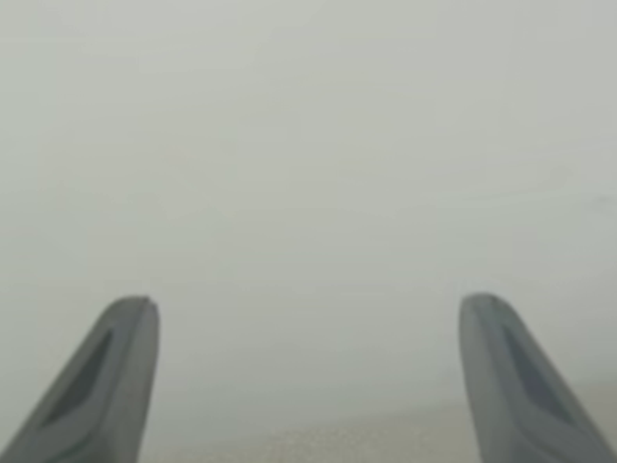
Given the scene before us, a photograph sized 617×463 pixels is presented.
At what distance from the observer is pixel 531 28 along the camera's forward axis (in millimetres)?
602

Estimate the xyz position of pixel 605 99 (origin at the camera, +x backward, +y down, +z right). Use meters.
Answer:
(-0.644, -0.113, 0.252)

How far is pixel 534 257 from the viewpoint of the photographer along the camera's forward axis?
2.197ft

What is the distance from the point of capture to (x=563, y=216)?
0.667m

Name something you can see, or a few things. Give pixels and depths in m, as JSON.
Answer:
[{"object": "plain white wall", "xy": [275, 8], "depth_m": 0.534}]

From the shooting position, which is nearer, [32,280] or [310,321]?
[32,280]

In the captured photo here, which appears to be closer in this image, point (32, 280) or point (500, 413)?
point (500, 413)

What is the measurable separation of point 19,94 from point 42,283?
13.0cm

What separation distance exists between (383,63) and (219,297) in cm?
21.4

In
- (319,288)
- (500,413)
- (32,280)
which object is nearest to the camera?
(500,413)

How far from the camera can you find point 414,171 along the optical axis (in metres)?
0.606

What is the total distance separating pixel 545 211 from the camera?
659 mm

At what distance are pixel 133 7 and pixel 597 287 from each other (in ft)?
1.553

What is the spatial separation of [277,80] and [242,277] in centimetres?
14.9

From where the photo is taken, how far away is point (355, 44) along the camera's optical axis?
56.0 cm

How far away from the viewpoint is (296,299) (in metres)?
0.605

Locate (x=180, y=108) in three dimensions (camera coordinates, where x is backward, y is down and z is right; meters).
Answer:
(-0.533, -0.085, -0.087)

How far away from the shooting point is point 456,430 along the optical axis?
0.428 metres
